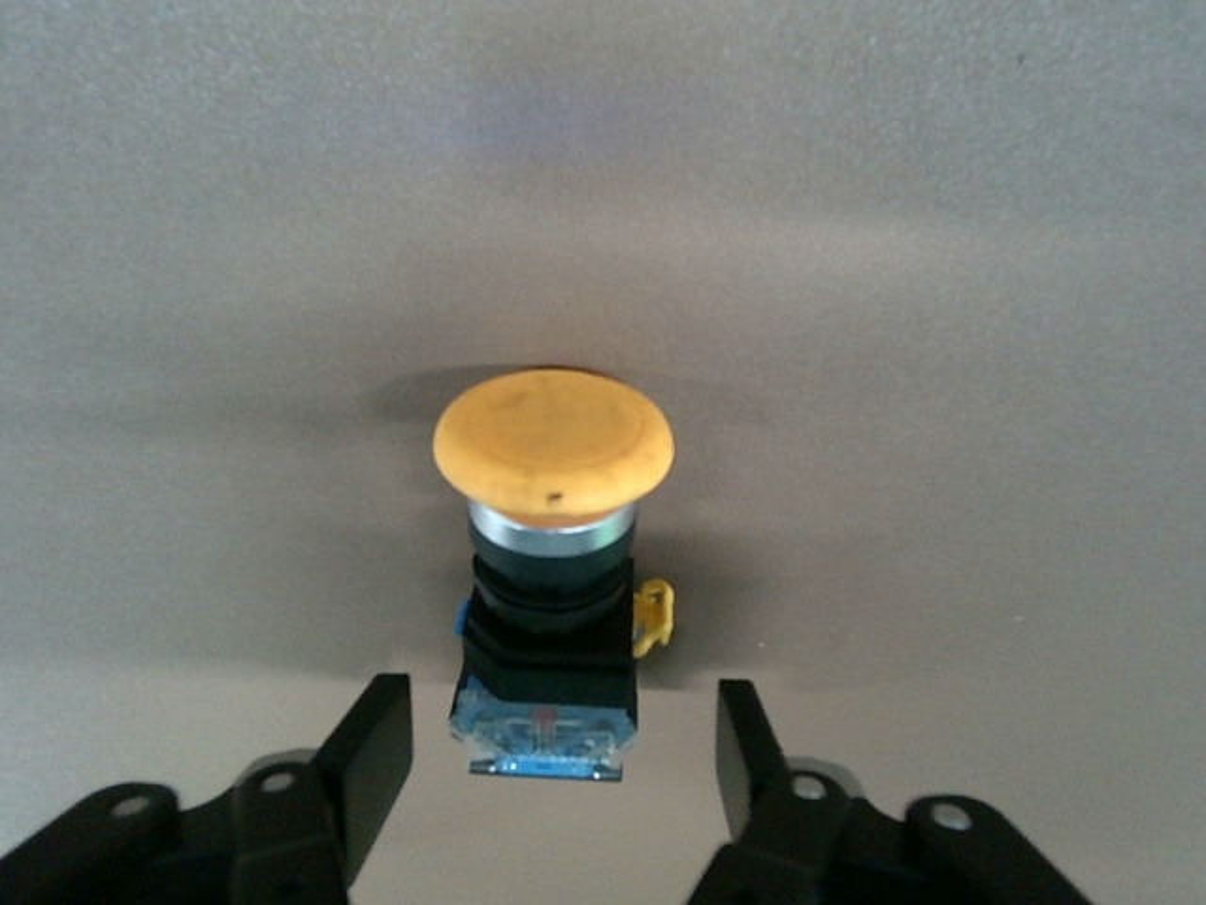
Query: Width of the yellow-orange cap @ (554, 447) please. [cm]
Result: Around 3.7 centimetres.
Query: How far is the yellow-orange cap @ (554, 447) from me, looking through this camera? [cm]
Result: Around 11.1 centimetres.
